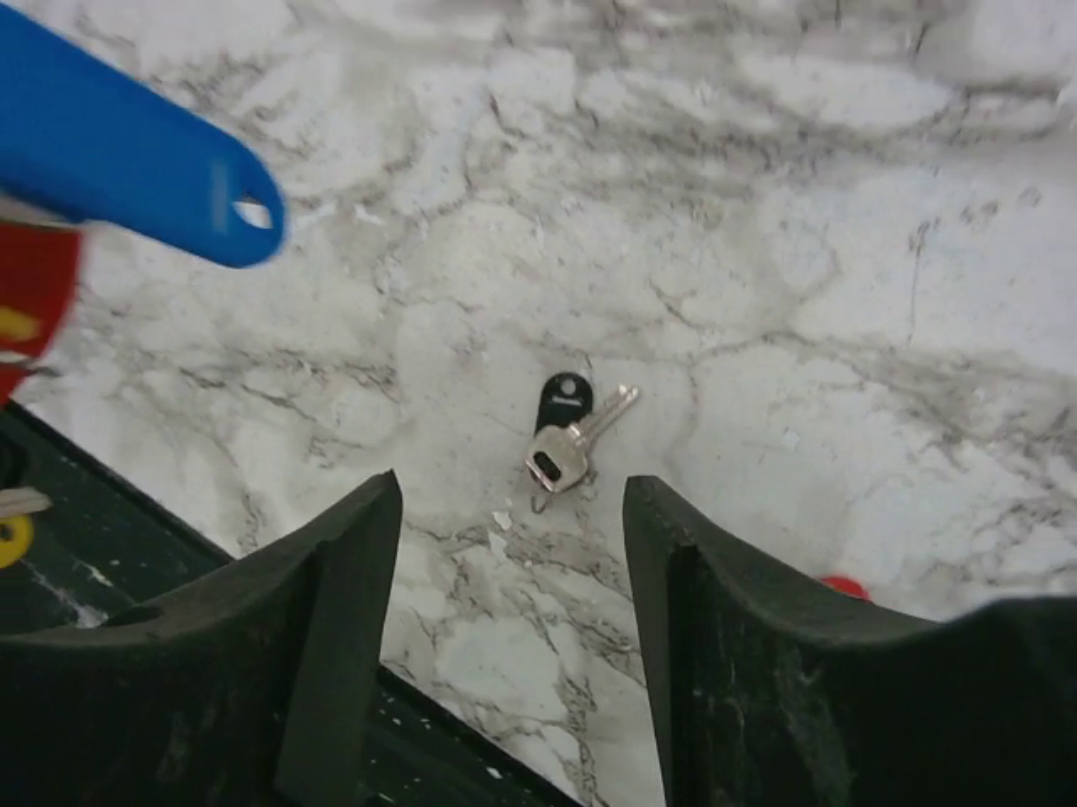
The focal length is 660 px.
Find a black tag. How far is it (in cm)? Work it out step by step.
Position in the image: (566, 402)
Edge pixels: (540, 405), (592, 393)
Apparent span = √((592 - 540)² + (405 - 393)²) = 53 px
Real span ≈ 2.2 cm
Depth = focal length × real span / apparent span = 660 × 2.2 / 53 = 27.4 cm
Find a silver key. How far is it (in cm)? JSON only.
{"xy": [559, 449], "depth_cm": 26.8}
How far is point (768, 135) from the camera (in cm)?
25.2
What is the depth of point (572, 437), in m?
0.267
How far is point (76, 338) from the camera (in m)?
0.361
